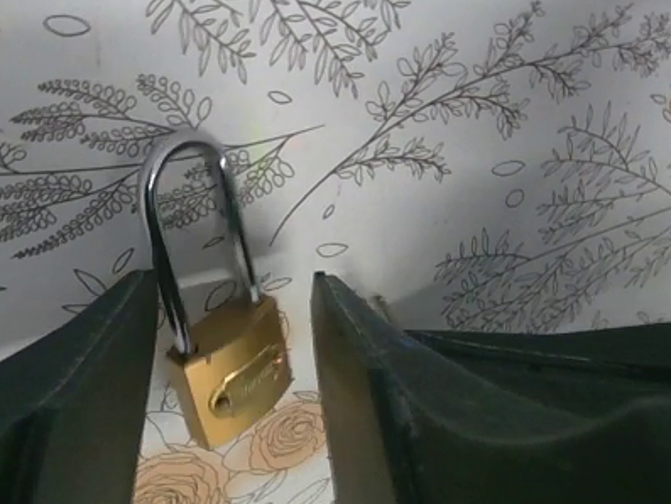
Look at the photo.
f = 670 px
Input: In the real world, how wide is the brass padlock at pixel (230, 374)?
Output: 0.024 m
